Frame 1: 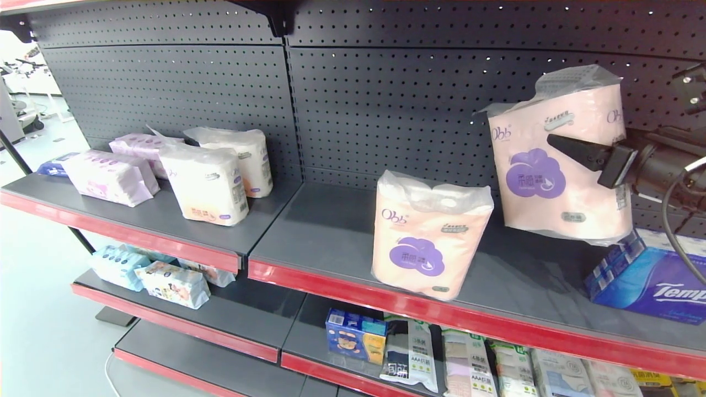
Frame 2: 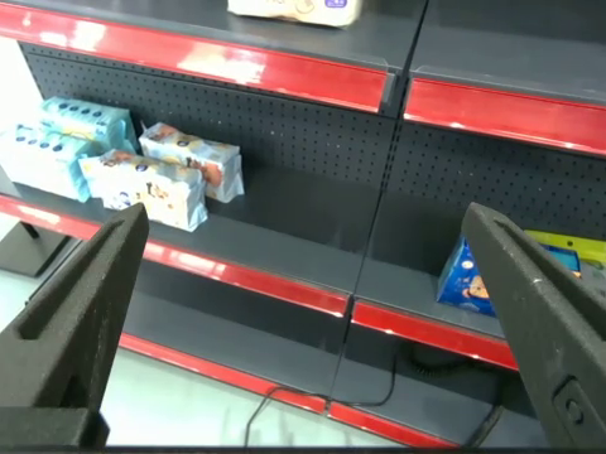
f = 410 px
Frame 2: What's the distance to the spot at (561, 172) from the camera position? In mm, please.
Roughly 735 millimeters
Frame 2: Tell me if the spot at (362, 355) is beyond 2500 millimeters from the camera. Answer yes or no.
No
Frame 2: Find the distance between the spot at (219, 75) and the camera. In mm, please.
Roughly 453 millimeters
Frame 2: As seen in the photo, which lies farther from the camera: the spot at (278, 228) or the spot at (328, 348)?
The spot at (328, 348)
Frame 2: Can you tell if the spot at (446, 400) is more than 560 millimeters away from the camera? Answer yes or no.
Yes
